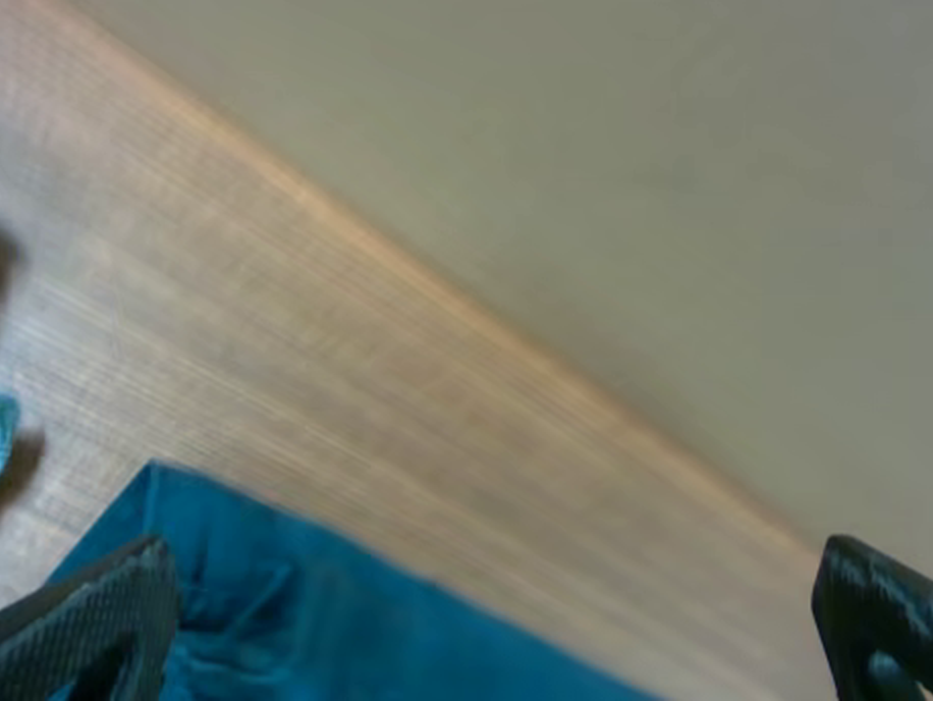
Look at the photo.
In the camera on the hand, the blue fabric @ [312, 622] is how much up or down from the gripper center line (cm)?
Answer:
down 12.1 centimetres
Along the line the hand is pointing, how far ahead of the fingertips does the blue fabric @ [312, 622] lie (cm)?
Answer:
approximately 9.3 centimetres
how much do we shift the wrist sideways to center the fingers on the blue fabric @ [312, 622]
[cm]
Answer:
left 6.6 centimetres
